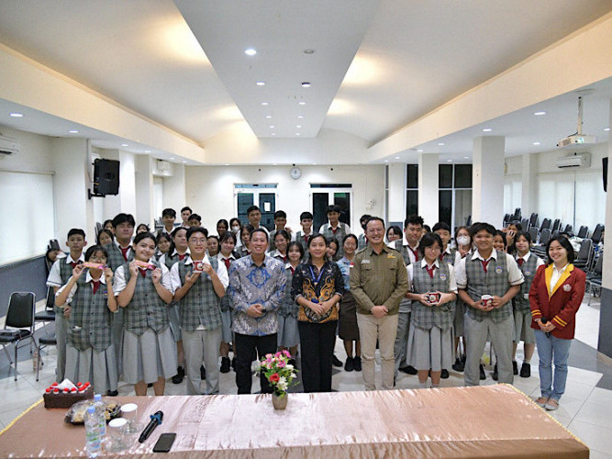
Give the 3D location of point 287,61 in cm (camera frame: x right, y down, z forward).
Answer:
(-25, -227, 565)

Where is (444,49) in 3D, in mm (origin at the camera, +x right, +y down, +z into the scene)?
(1996, -2597, 6005)

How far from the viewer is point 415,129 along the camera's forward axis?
374 inches

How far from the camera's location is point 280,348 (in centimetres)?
446

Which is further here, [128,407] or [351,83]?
[351,83]

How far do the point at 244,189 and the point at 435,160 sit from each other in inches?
289

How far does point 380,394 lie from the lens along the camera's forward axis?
2579mm

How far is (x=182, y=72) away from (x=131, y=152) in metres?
3.61

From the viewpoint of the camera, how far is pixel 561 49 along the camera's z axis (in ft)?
14.4

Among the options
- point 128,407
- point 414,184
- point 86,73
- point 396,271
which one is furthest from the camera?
point 414,184

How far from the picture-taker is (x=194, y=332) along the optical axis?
3.63m

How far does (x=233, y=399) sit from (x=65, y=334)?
87.0 inches

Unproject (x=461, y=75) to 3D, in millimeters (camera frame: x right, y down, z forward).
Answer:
(2514, -2477, 6718)

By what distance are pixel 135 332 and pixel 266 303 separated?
1.11m

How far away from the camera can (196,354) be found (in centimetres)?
366

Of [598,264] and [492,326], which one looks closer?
[492,326]

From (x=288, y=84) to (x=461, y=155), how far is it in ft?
22.9

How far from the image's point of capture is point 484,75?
6.49 metres

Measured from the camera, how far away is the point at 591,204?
11.1 metres

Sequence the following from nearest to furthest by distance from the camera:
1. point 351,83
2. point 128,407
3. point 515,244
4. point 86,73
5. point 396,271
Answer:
point 128,407, point 396,271, point 515,244, point 86,73, point 351,83

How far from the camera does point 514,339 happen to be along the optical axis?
4.32 m

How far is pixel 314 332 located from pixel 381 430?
1441 mm

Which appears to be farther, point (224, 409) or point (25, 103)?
point (25, 103)
